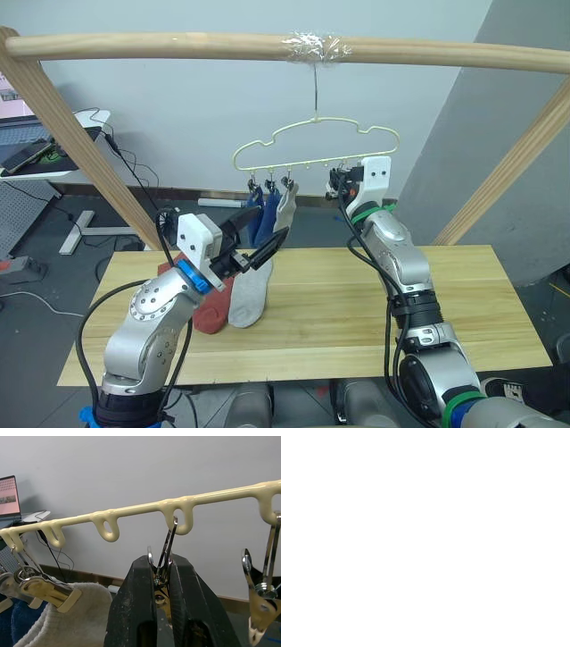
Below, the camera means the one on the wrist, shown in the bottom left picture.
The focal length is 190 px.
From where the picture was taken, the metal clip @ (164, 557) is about 4.0 in away.
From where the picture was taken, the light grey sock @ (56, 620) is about 4.5 in away.
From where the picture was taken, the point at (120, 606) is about 2.6 in away.
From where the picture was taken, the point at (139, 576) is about 3.0 in away.
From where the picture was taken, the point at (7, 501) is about 40.5 in away.
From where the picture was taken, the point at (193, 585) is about 2.8 in away.
